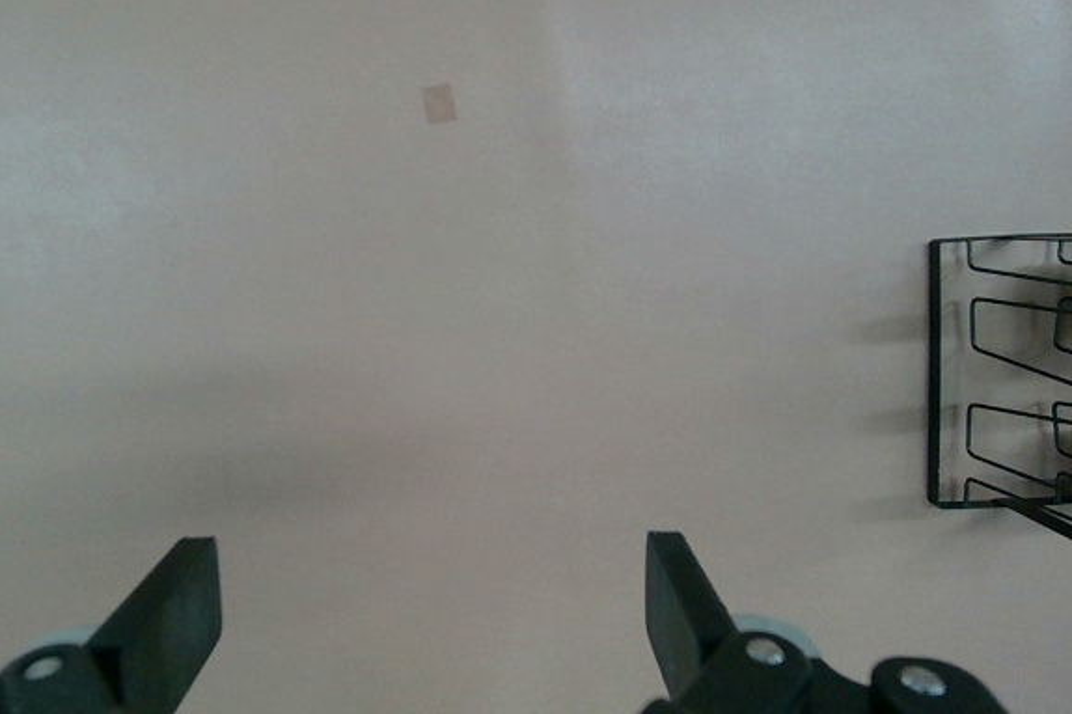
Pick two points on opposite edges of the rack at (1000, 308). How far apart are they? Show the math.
True span ~ 22.6 cm
Opposite edges: (999, 235), (999, 506)
Span in pixels = 506 - 235 = 271 px
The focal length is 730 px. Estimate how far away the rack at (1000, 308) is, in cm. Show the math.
Depth = focal length * true span / span in pixels = 730 * 22.6 / 271 = 60.9 cm
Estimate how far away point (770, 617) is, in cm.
61.2
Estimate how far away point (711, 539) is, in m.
0.606
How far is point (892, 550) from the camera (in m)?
0.608
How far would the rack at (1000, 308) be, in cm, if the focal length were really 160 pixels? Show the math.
Depth = focal length * true span / span in pixels = 160 * 22.6 / 271 = 13.3 cm
